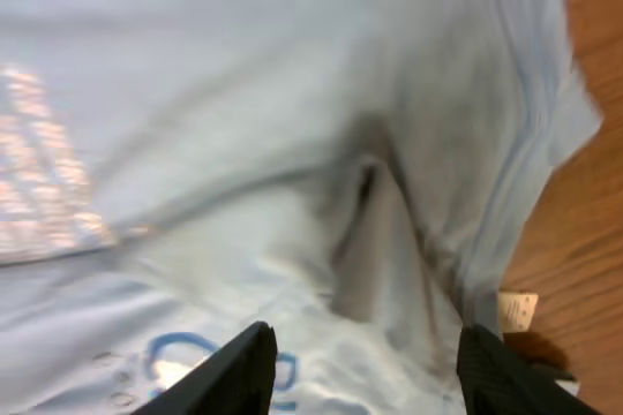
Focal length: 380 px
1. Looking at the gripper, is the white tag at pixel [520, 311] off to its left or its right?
Right
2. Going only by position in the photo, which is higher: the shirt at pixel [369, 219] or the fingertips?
The shirt at pixel [369, 219]
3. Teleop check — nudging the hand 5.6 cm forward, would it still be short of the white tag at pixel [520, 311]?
Yes
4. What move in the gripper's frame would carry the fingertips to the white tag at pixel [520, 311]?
Right: 0.085 m, down: 0.068 m, forward: 0.092 m
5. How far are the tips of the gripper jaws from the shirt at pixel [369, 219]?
0.096 m
